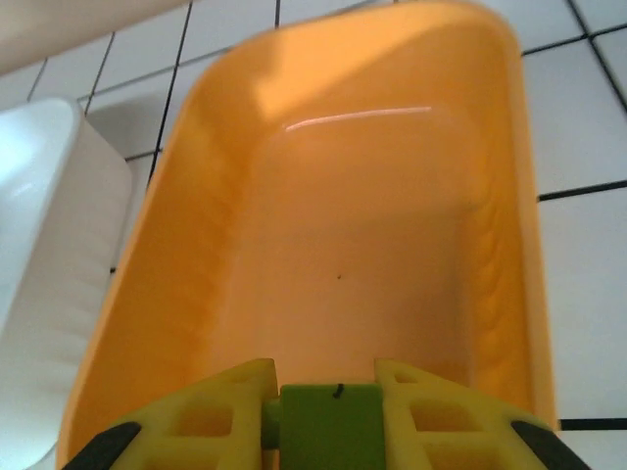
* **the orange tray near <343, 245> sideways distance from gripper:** Right: 1.4 cm.
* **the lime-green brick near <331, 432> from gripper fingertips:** 3.3 cm.
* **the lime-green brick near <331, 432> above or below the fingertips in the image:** Below.
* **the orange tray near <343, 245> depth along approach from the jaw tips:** 11.7 cm.
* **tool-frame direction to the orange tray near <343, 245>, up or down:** Down.
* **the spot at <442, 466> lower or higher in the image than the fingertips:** Lower.
